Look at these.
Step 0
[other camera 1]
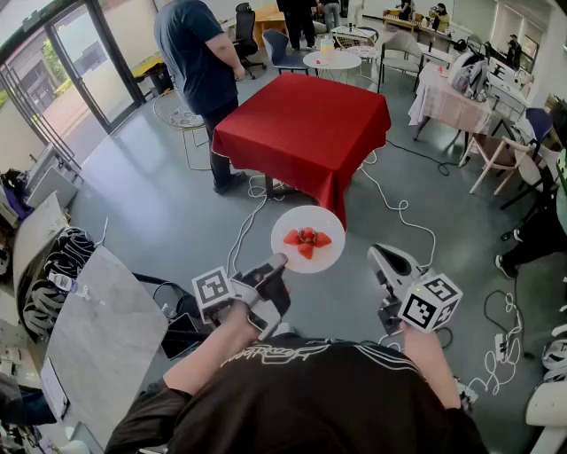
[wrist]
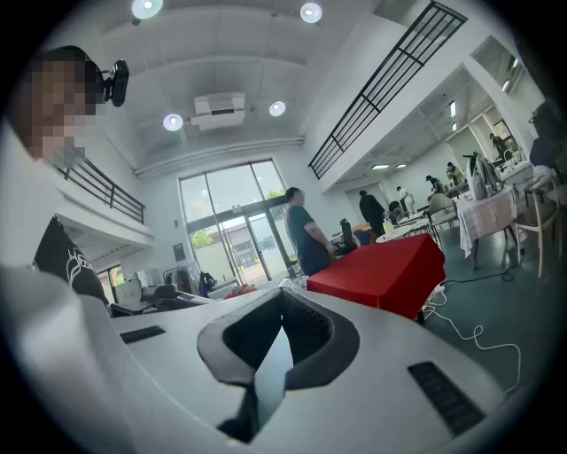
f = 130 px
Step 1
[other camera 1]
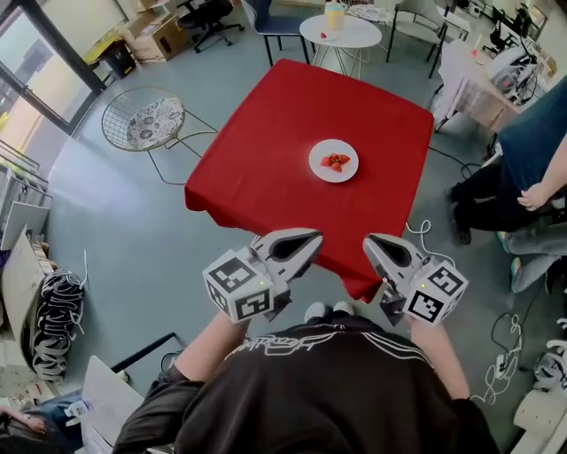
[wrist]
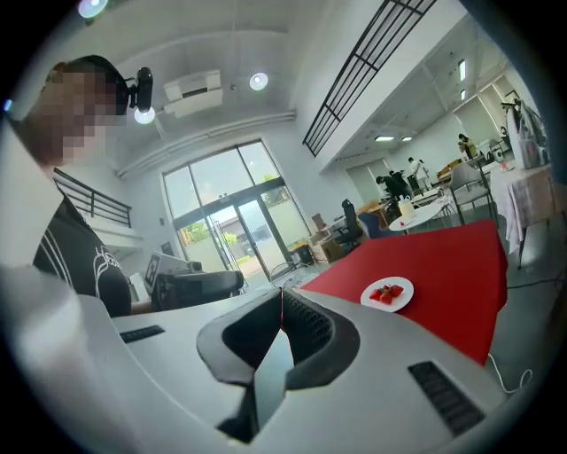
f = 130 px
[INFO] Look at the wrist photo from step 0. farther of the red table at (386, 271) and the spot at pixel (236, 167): the spot at pixel (236, 167)
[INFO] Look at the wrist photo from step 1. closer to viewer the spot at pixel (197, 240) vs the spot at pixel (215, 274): the spot at pixel (215, 274)
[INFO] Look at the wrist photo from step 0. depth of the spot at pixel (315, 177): 4.89 metres
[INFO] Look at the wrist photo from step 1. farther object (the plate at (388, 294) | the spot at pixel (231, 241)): the spot at pixel (231, 241)
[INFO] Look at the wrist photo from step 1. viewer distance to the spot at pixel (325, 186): 4.05 metres
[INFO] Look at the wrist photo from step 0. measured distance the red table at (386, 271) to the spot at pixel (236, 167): 5.04 metres
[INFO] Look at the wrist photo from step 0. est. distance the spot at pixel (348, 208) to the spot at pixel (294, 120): 4.08 metres
